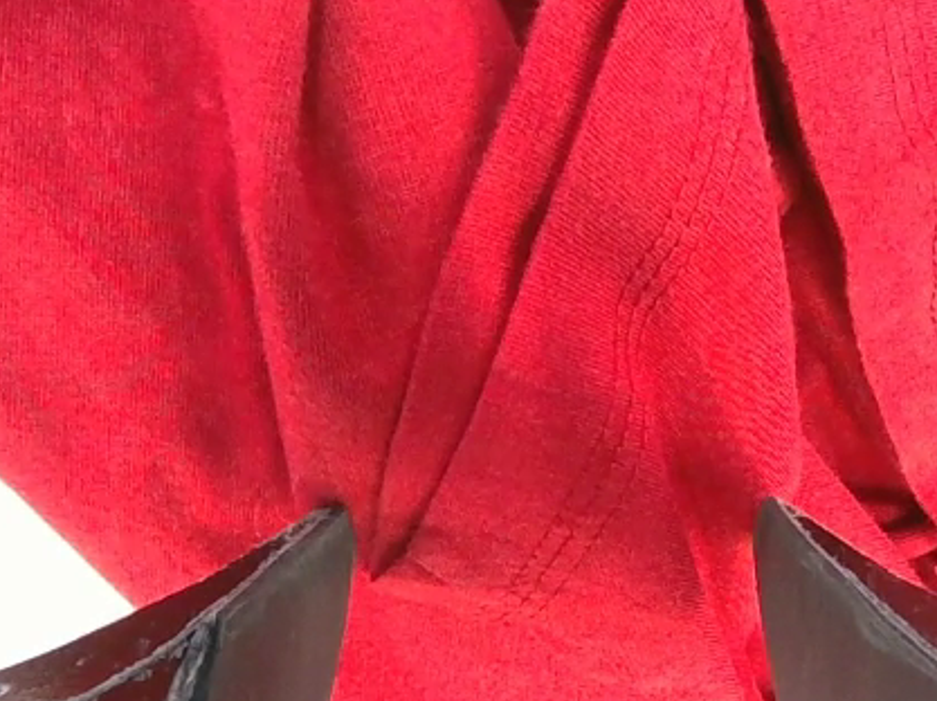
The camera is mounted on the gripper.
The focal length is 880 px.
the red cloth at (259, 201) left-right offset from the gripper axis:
Left by 1.5 inches.
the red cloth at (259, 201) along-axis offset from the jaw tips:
0.7 inches.
